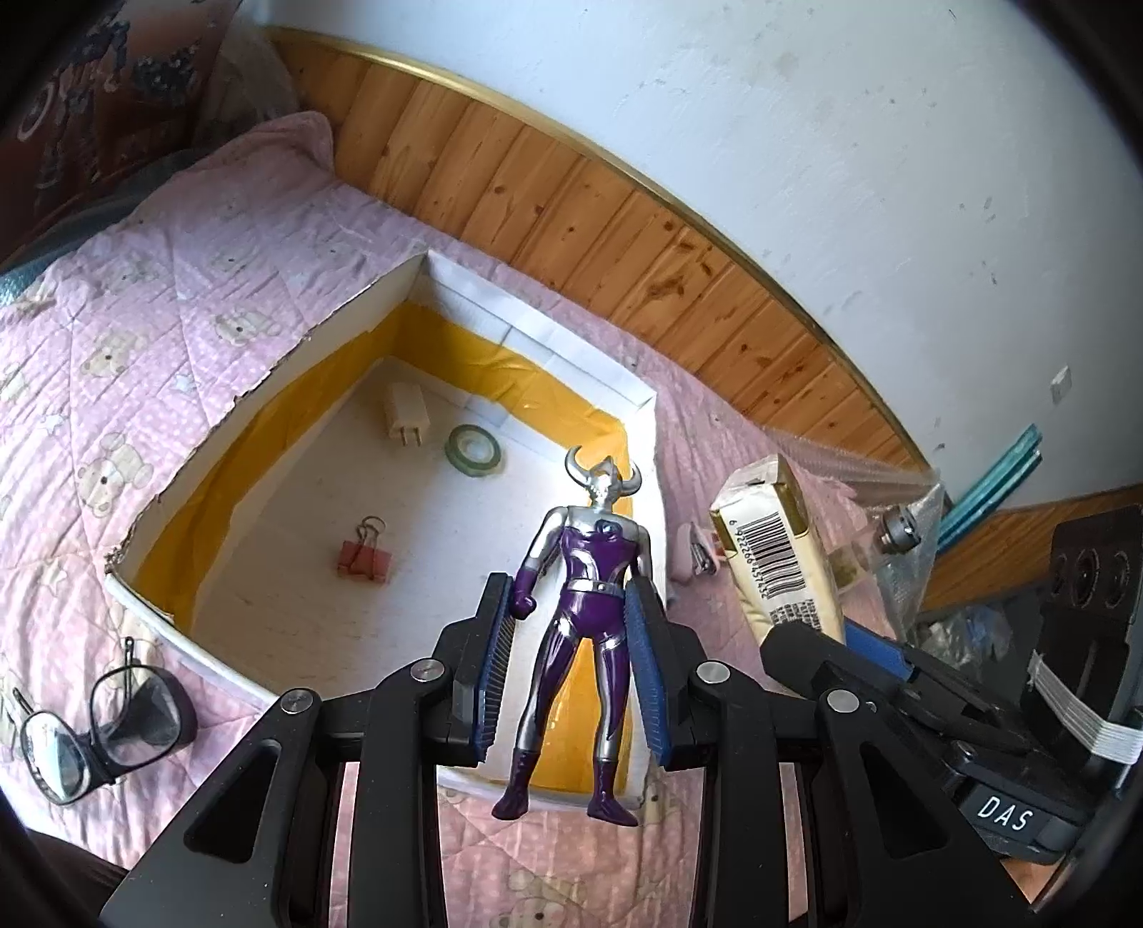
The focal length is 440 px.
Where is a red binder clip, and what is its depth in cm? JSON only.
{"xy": [363, 559], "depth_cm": 25.3}
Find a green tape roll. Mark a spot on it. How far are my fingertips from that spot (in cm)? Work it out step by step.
Where the fingertips would meet: at (564, 588), depth ≈ 13.1 cm
Green tape roll: at (470, 449), depth ≈ 36.1 cm
Ahead = object depth − fingertip depth = 36.1 − 13.1 = 23.0 cm
Right of the fingertips ≈ -7.9 cm
Down from the fingertips ≈ -5.5 cm
Total distance = √(ahead² + right² + down²) = √(23.0² + (-7.9)² + (-5.5)²) = 24.9 cm
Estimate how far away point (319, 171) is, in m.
0.48
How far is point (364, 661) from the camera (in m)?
0.23
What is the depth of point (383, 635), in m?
0.24
